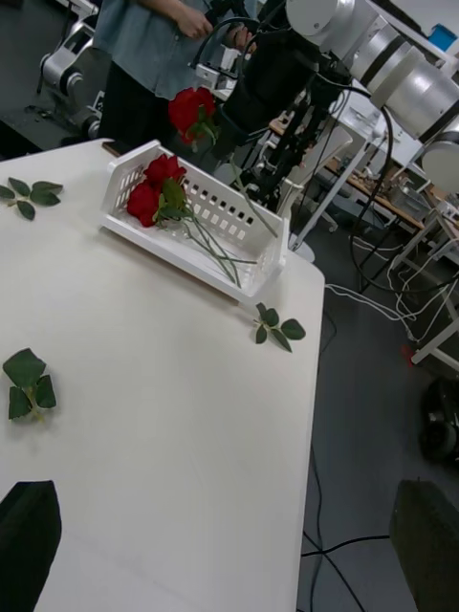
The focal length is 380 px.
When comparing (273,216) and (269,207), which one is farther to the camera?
(269,207)

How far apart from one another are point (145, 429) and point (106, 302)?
219 mm

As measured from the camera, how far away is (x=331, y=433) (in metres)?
1.773

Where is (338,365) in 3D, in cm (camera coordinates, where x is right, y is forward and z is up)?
(64.9, 220.2, -35.1)

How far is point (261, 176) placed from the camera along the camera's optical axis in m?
1.263

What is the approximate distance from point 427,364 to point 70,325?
2861mm

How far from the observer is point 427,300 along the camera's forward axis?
3.485 meters

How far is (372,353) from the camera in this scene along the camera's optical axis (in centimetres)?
250.6

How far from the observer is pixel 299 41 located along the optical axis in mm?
479

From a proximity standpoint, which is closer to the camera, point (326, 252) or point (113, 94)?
point (113, 94)

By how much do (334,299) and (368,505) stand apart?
1.537m

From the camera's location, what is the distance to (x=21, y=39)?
11.495ft

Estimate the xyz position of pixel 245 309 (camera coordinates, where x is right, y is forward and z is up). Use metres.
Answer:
(0.036, 0.756, -0.006)

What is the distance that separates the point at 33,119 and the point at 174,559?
2.506 m

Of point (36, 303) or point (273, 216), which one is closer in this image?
point (36, 303)

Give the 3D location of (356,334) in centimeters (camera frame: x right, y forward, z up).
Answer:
(88.8, 258.5, -19.4)

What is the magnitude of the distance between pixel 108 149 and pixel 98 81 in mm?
1286

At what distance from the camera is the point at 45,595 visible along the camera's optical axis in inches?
12.09

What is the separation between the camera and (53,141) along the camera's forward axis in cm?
208.6

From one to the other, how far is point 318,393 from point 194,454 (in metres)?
1.576

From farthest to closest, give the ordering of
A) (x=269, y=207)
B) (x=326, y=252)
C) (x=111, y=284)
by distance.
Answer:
(x=326, y=252) → (x=269, y=207) → (x=111, y=284)

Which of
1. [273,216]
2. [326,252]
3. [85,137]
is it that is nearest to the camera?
[273,216]

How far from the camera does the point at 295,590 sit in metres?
0.406
